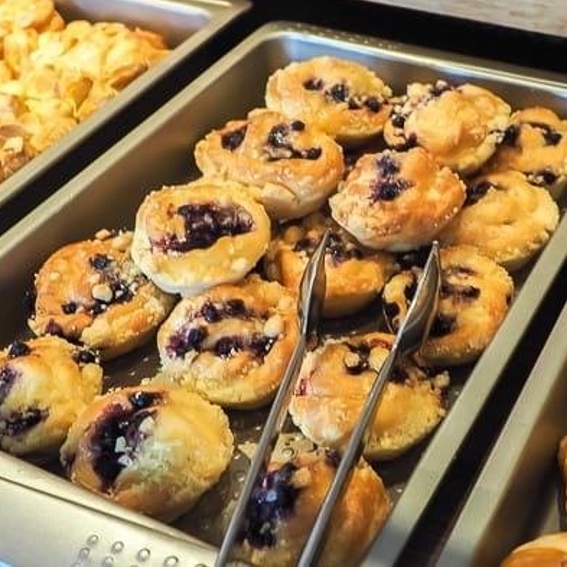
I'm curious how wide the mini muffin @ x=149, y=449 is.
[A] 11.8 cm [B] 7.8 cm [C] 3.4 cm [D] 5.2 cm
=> [B] 7.8 cm
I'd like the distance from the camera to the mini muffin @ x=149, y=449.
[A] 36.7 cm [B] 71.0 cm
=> [B] 71.0 cm
